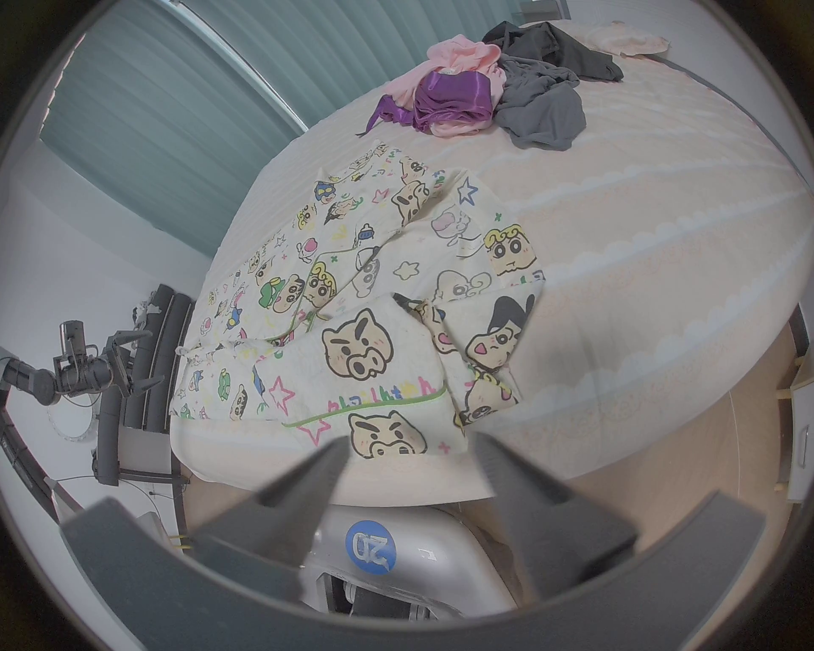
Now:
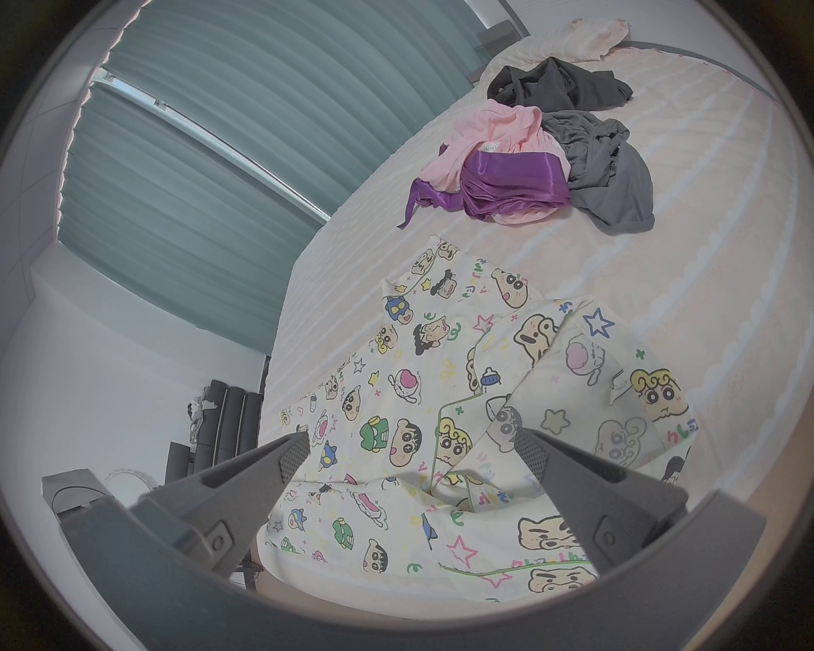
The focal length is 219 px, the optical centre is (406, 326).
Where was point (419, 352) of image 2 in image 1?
[325, 222]
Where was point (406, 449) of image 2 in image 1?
[289, 299]
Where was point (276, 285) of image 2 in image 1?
[240, 192]
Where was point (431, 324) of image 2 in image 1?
[344, 202]
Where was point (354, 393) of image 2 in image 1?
[268, 262]
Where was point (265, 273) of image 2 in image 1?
[232, 177]
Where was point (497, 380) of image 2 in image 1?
[371, 235]
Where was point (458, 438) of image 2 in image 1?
[325, 281]
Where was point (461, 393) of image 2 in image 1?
[343, 248]
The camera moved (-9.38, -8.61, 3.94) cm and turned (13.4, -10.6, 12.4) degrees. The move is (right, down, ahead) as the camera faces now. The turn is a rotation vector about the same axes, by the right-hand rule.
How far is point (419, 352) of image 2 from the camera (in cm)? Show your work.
Match in image 1: (325, 222)
Lens distortion: too large to triangulate
Estimated depth ≈ 27.9 cm
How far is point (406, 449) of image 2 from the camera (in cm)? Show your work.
Match in image 1: (289, 299)
Lens distortion: too large to triangulate
Estimated depth ≈ 22.9 cm
